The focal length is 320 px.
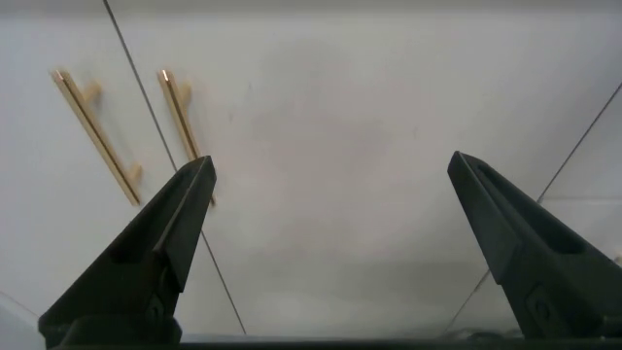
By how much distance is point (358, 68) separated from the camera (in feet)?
0.75

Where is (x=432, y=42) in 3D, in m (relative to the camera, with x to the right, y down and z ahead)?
(0.085, -0.093, 0.213)

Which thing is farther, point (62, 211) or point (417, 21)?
point (62, 211)

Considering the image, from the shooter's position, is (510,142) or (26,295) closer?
(510,142)

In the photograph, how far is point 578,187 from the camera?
1.043 feet

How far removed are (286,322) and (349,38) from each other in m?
0.55

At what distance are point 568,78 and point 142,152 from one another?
35.6 centimetres

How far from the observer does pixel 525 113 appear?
0.831ft

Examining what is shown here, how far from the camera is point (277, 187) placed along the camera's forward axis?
1.055ft

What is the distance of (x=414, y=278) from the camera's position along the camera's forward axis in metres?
0.46

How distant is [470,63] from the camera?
0.22 meters

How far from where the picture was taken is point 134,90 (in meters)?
0.24

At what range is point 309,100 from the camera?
9.75 inches

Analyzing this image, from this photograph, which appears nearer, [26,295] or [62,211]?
[62,211]

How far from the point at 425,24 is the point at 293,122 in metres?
0.12

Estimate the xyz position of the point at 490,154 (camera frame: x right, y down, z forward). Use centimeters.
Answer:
(16.7, -2.2, 28.6)

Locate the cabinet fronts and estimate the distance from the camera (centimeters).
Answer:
(321, 116), 25.8 centimeters

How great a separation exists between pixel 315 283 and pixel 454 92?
345mm
